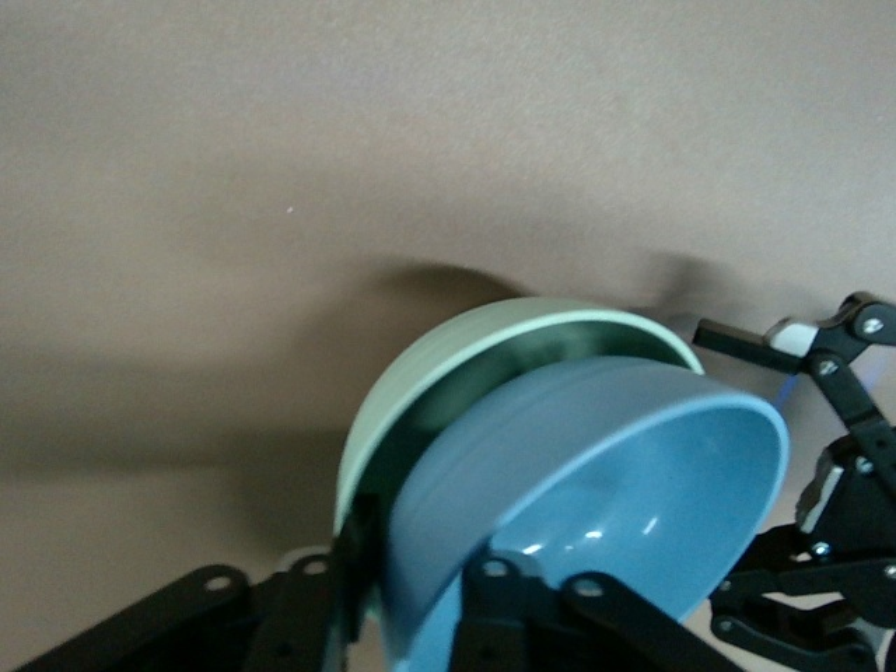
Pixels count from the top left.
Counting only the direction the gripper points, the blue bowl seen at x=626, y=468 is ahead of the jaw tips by 4 centimetres.
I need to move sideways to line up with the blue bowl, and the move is 7 centimetres right.
